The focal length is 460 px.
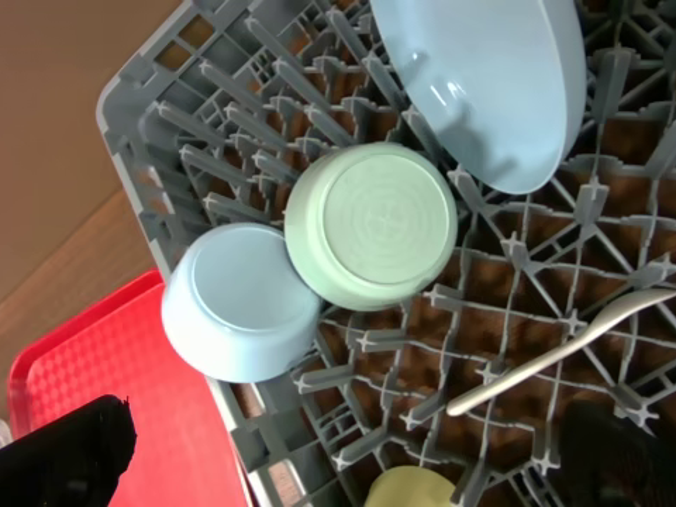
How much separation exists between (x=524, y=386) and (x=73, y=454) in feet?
0.995

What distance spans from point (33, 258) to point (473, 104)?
0.544 meters

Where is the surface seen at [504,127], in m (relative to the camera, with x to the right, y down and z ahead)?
(0.103, -0.078, 0.280)

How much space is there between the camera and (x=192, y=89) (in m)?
0.446

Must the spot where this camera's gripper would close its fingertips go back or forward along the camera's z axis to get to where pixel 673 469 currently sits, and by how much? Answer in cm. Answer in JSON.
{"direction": "back", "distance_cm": 3.1}

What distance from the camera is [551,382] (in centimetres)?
30.7

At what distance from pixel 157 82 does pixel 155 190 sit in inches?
4.30

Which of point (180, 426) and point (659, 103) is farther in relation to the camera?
point (180, 426)

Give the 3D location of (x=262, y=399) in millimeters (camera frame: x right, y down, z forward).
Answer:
(-55, 108, 338)

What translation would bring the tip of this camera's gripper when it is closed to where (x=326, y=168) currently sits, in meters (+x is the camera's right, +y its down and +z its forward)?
(-0.008, -0.087, 0.185)

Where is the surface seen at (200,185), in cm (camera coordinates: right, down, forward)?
(-13.7, -6.8, 45.7)

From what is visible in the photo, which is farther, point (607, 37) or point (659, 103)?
point (607, 37)

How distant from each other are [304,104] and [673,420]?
0.369 metres

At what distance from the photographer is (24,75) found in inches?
14.73

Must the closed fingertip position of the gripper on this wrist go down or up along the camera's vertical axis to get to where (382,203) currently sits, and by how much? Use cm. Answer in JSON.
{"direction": "up", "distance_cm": 6.5}

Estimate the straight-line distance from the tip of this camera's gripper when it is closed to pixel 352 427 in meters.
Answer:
0.280

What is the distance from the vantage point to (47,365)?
21.34 inches

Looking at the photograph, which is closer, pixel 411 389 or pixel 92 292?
pixel 411 389

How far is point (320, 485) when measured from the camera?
1.115 ft

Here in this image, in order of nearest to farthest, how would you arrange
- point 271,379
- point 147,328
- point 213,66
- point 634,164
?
1. point 634,164
2. point 271,379
3. point 213,66
4. point 147,328

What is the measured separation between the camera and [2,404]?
1.879 ft

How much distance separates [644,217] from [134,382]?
0.478 m

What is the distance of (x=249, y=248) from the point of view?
32.2cm

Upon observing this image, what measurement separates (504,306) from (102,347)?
16.77 inches

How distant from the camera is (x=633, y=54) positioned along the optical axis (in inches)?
12.09

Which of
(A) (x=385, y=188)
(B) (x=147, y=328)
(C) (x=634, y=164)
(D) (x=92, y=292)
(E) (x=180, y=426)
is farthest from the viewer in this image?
(D) (x=92, y=292)

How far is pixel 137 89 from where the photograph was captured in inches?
16.64
